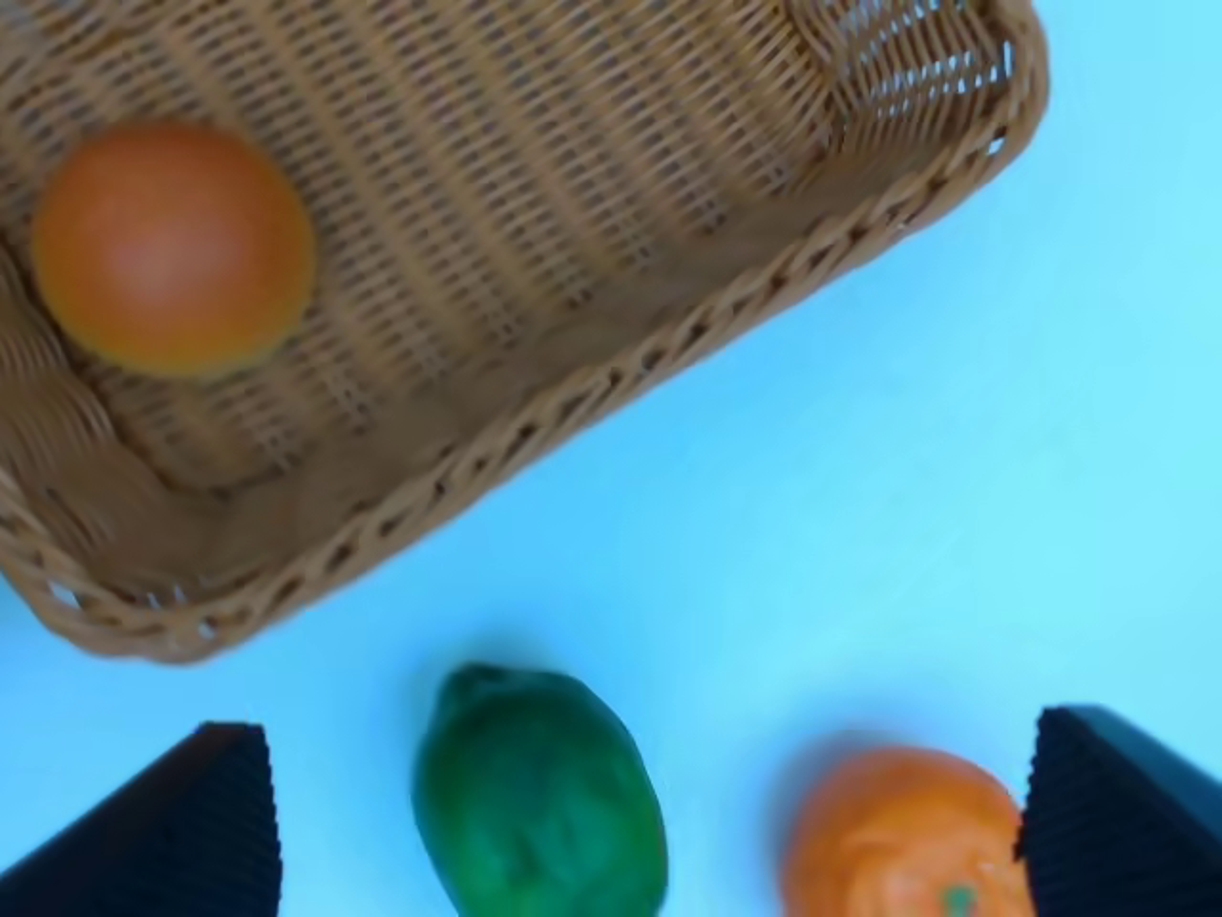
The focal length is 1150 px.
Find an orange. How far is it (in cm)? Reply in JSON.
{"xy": [900, 839], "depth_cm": 30.0}
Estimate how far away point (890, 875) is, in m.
0.30
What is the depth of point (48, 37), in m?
0.30
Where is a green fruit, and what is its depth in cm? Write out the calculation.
Location: (539, 801)
Edges: (413, 789), (653, 789)
Size in the image = 653 - 413 = 240 px
Actual size ≈ 6.0 cm
Depth = focal length × actual size / size in the image = 1150 × 6.0 / 240 = 28.8 cm
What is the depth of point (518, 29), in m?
0.33
